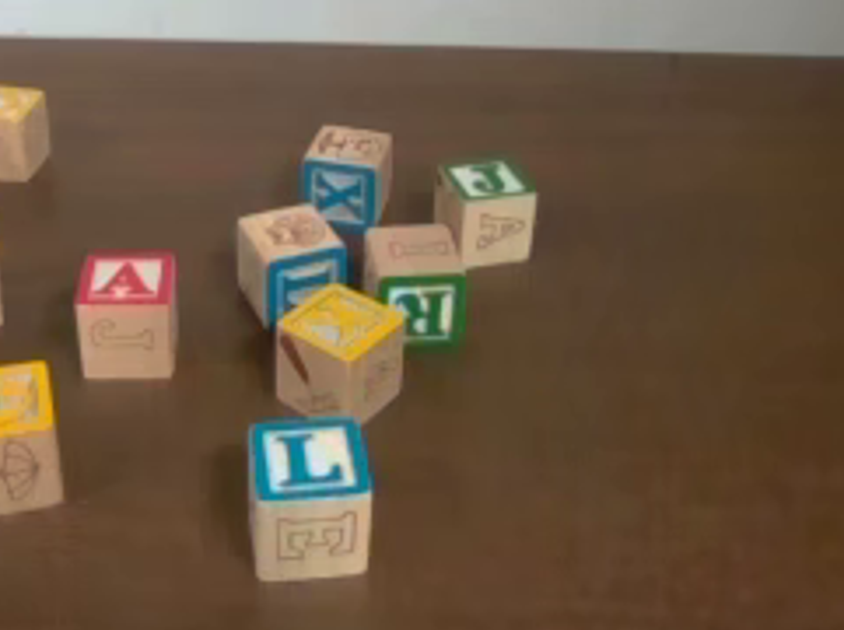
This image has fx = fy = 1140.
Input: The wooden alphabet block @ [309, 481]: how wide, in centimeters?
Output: Approx. 3.1 centimetres
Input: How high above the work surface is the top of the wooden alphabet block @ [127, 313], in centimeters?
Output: Approx. 3.5 centimetres
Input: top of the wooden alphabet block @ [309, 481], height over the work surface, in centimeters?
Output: Approx. 3.3 centimetres
